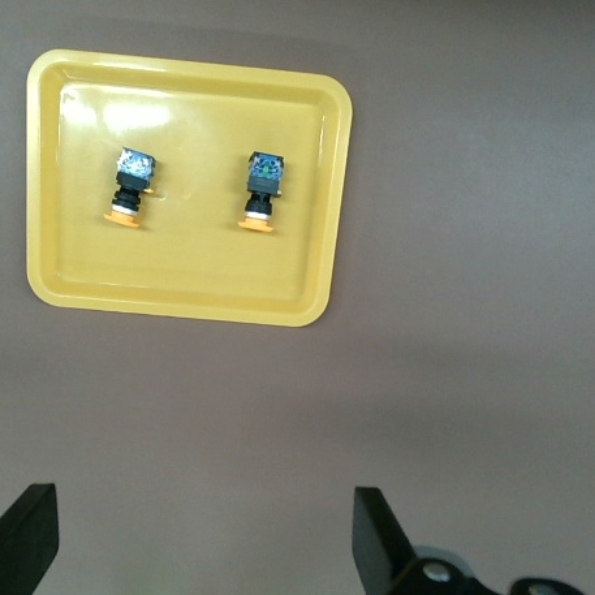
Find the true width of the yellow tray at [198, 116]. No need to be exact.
~33 centimetres
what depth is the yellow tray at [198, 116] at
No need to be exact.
~55 centimetres
